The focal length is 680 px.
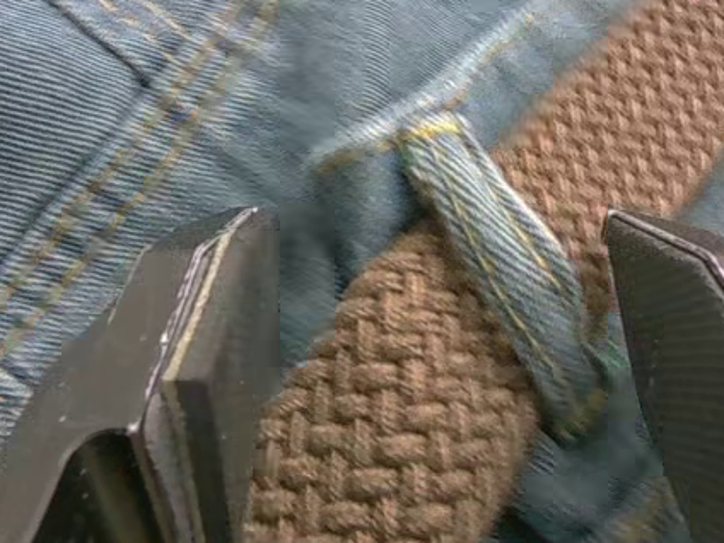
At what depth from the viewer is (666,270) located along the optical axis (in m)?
0.08

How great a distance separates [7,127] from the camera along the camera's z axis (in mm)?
98

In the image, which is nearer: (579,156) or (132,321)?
(132,321)

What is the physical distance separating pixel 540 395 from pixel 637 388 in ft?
0.05

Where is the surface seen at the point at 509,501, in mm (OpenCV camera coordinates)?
(20, 32, 94)

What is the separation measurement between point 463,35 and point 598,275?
0.06 metres

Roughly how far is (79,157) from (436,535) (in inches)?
2.89

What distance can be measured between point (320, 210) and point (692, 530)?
6.6 cm

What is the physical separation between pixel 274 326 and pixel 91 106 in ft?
0.16

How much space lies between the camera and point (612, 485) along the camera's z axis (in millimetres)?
95

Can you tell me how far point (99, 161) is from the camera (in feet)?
0.34

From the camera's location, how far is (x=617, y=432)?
96mm

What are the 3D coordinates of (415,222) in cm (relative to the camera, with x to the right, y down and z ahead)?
(0.8, -0.8, 10.1)

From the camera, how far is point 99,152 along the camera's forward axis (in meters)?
0.10

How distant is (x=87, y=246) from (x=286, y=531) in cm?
5.2

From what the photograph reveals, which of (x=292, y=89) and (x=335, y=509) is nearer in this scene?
(x=335, y=509)

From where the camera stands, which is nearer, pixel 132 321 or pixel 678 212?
pixel 132 321

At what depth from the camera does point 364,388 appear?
80 mm

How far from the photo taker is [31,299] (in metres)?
0.10

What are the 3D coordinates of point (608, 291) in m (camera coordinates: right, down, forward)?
(0.036, 0.003, 0.096)

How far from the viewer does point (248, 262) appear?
74mm
